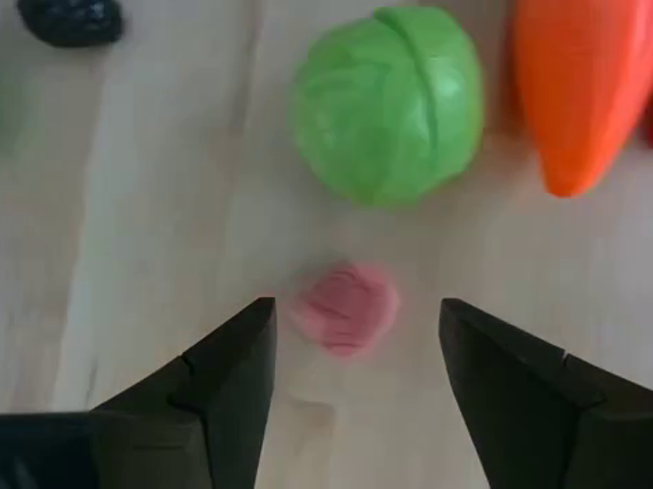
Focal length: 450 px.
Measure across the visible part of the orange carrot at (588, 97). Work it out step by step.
Actual size ≈ 3.9 cm
Endpoints: (507, 97), (650, 97)
Apparent size = 650 - 507 = 143 px
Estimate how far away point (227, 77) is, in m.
0.141
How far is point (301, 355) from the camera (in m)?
0.140
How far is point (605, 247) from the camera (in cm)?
13.9
